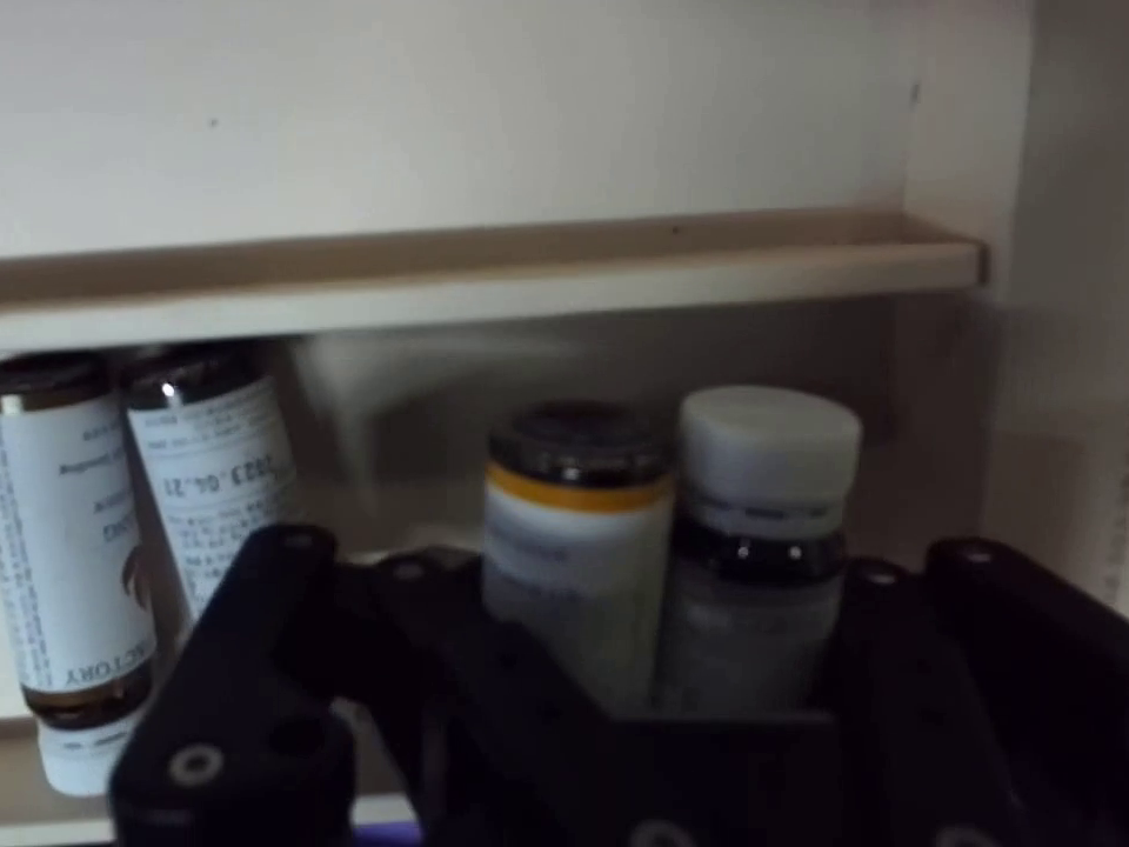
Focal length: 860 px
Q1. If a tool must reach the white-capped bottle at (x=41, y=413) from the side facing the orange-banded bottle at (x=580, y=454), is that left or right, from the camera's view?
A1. Right

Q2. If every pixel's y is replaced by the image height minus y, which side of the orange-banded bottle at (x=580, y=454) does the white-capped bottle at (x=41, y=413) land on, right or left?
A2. Left

